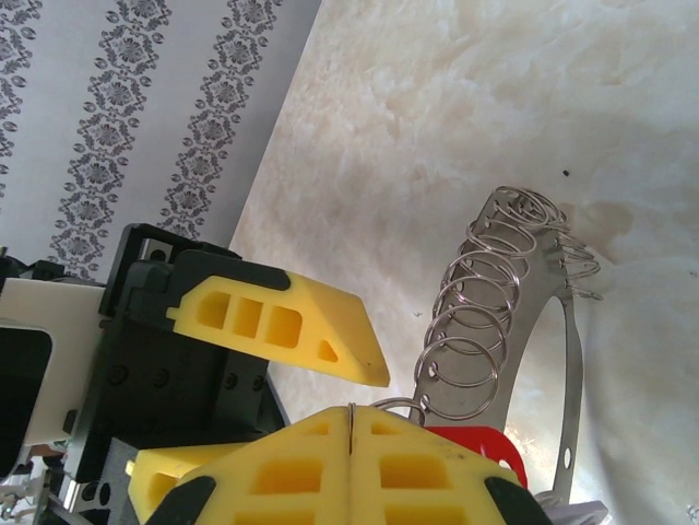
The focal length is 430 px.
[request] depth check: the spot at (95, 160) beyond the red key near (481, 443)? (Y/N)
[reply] Y
